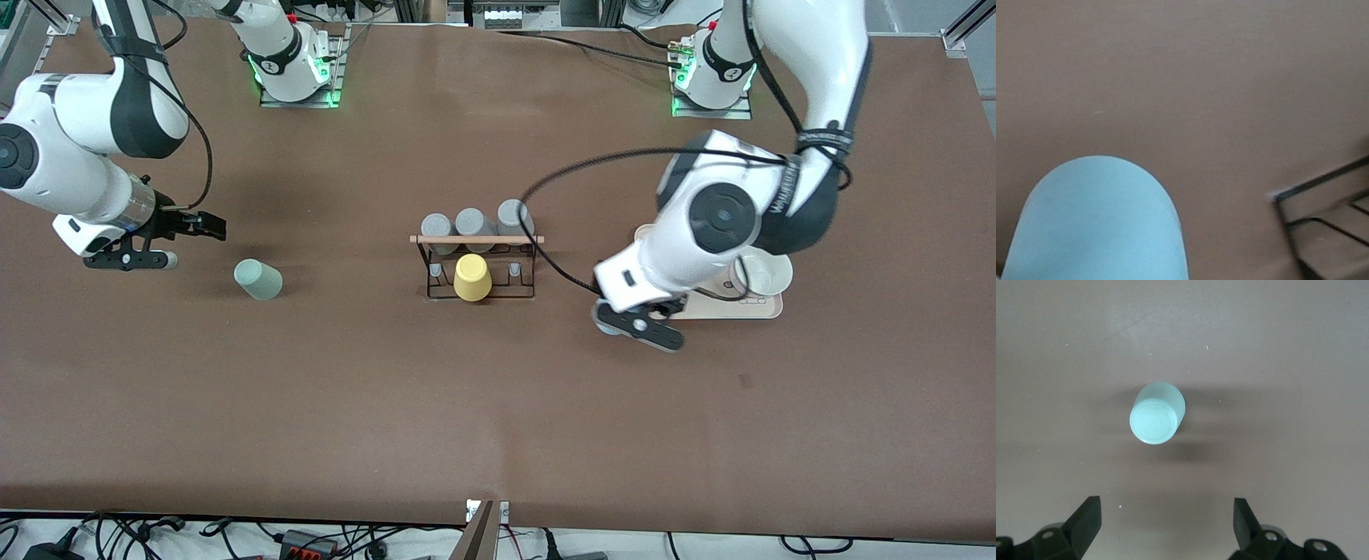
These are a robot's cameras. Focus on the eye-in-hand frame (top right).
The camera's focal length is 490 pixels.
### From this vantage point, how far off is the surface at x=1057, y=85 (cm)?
37.5 centimetres

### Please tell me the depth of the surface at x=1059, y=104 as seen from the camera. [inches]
14.8 inches

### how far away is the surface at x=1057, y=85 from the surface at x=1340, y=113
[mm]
233 millimetres

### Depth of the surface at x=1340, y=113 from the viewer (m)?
0.422 metres

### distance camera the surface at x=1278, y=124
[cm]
41.3 centimetres

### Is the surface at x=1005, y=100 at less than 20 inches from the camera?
yes

